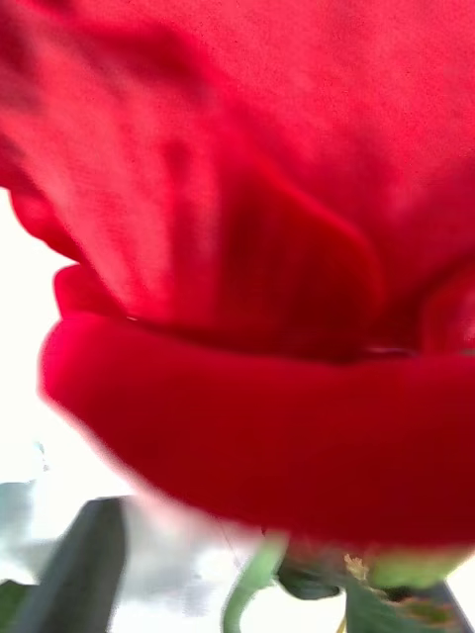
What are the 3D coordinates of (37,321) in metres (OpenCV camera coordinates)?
(-0.045, 0.001, 0.089)

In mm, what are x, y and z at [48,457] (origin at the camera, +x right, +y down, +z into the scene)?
(-46, 35, 97)

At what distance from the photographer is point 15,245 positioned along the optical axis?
8.3 cm

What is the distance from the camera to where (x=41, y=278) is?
84mm

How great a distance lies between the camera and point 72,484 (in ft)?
0.32

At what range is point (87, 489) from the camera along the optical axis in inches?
3.82

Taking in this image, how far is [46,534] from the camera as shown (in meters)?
0.10

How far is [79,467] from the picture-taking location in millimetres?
97

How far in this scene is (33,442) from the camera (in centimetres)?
9.6

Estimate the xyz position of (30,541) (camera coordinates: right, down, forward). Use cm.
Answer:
(-5.4, 6.0, 10.4)

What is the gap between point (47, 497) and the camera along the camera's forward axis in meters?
0.10

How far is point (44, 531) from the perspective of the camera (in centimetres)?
10.3
